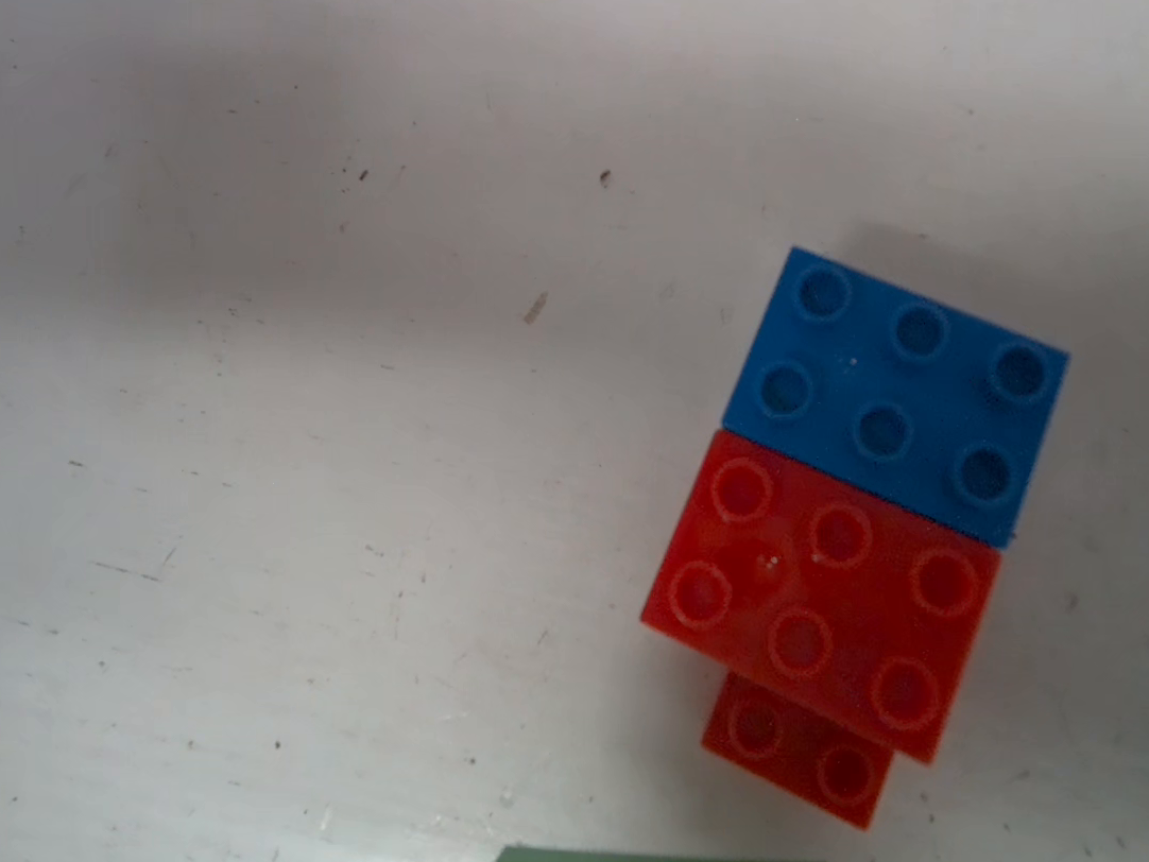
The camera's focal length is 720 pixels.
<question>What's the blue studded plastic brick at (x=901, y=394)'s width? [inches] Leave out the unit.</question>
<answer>1.2</answer>
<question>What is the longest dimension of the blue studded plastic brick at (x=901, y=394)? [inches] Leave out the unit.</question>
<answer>1.8</answer>
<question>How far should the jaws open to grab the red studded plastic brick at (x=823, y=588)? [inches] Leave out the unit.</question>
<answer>1.2</answer>
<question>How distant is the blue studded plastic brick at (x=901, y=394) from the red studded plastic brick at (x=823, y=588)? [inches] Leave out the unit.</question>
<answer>1.2</answer>
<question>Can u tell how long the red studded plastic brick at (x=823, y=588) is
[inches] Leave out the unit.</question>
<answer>1.8</answer>
